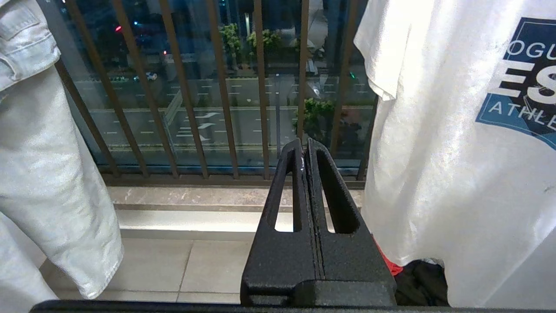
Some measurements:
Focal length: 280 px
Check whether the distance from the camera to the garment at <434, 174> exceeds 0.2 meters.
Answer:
Yes
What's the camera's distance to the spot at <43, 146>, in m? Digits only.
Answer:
0.552
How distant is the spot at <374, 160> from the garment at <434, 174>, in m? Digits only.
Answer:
0.119
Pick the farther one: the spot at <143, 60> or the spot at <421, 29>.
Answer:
spot at <143, 60>
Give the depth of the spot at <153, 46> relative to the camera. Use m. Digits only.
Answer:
0.863
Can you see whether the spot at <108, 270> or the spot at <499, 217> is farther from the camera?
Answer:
spot at <108, 270>
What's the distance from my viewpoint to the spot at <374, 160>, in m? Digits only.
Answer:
0.570
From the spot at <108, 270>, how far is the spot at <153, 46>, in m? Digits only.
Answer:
0.661
